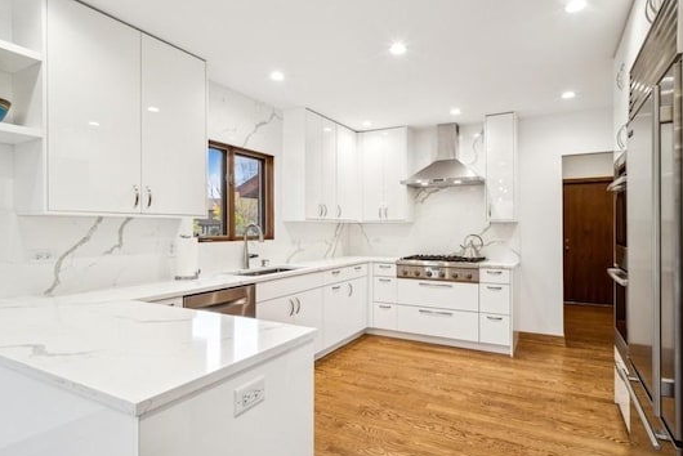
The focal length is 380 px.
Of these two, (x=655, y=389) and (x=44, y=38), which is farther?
(x=44, y=38)

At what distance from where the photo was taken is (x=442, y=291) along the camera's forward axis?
403cm

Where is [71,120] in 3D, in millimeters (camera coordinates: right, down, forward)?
(-1396, -558, 2107)

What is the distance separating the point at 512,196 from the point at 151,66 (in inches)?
137

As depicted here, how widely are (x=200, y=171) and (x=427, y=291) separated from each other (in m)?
2.59

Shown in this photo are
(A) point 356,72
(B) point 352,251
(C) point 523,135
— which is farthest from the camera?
(B) point 352,251

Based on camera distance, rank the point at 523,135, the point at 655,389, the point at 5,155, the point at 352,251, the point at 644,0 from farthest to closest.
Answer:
the point at 352,251, the point at 523,135, the point at 5,155, the point at 644,0, the point at 655,389

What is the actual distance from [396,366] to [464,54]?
2.65 metres

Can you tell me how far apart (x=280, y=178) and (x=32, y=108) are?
2254 millimetres

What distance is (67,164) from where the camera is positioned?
2093 millimetres

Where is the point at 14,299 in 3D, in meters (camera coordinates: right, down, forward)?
(-1.67, 0.37, 2.09)

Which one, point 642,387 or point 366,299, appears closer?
point 642,387

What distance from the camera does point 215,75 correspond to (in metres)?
3.18

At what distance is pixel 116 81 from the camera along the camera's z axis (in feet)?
7.52

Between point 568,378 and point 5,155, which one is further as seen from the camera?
point 568,378

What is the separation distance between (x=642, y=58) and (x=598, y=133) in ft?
8.71

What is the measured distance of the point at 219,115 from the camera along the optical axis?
3403 mm

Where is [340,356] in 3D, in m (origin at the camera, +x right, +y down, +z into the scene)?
(0.00, 1.29, 3.84)

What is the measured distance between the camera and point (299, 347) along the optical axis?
1.29m

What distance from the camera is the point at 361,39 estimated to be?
2.52 m

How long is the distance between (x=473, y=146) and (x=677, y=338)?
367 centimetres

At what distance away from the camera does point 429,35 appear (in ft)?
7.99

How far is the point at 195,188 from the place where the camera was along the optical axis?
2.75m
